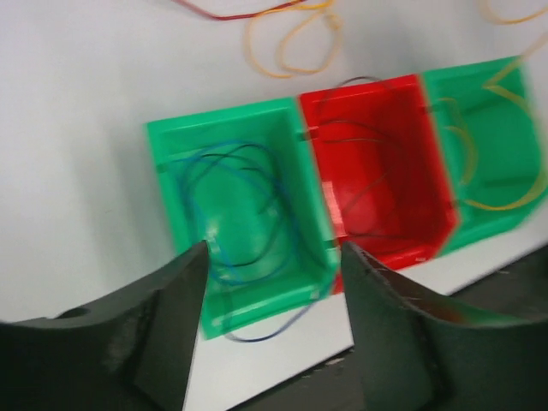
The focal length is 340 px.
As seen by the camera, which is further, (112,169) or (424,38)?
(424,38)

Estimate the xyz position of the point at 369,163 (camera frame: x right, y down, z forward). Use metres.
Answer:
(0.101, -0.049, 0.366)

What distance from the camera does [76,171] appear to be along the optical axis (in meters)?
0.300

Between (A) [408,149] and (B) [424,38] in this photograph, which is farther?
(B) [424,38]

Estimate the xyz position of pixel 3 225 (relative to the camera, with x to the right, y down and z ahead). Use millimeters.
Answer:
(-234, 15, 284)

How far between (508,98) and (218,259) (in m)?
0.337

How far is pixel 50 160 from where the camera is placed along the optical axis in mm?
296

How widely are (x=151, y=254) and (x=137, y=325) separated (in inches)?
9.94

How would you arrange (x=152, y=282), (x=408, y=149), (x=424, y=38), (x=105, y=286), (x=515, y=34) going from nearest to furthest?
(x=152, y=282)
(x=105, y=286)
(x=408, y=149)
(x=424, y=38)
(x=515, y=34)

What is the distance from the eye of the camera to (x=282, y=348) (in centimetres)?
33.9

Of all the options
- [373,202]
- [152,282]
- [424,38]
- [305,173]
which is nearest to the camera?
[152,282]

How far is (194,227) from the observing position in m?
0.318

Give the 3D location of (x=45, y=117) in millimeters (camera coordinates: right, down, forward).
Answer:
(-207, -81, 297)

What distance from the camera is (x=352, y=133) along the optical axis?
1.182 ft

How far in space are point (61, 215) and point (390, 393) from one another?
30.8 cm

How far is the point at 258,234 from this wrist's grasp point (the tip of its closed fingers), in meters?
0.184

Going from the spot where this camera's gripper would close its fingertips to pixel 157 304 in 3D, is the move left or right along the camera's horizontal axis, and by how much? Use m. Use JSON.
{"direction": "left", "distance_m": 0.029}

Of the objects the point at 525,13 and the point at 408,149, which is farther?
the point at 525,13

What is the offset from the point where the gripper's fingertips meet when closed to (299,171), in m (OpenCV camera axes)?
(0.021, -0.048, 0.130)

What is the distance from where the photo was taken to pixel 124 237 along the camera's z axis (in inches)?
12.09

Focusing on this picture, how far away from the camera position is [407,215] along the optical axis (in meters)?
0.354

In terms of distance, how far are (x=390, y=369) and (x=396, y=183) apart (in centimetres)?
29.5

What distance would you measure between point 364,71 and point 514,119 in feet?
0.536

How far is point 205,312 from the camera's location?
0.869 ft

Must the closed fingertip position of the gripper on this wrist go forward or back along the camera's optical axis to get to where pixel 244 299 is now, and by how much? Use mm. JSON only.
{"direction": "forward", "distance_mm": 144}

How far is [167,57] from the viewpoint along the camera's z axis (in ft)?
1.067

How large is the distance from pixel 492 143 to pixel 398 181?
0.126m
